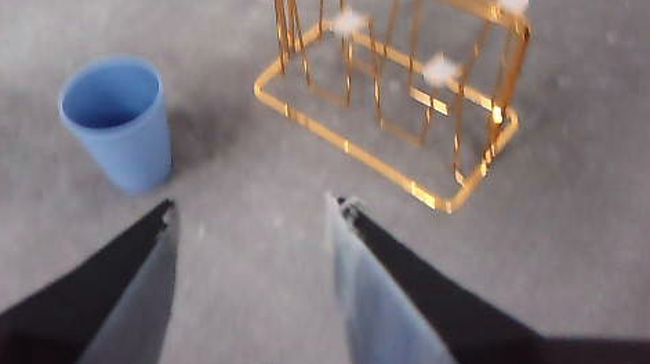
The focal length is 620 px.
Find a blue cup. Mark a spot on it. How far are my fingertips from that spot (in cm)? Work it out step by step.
Where the fingertips would meet: pixel (263, 214), depth: about 13.4 cm
Blue cup: pixel (112, 106), depth: about 55.4 cm
Ahead = object depth - fingertip depth = 55.4 - 13.4 = 42.0 cm
Right of the fingertips: about -13.5 cm
Down from the fingertips: about -1.5 cm
Straight-line distance = sqrt(ahead^2 + right^2 + down^2) = sqrt(42.0^2 + (-13.5)^2 + (-1.5)^2) = 44.1 cm
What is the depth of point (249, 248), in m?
0.52
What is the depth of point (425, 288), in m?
0.09
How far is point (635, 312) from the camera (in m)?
0.46
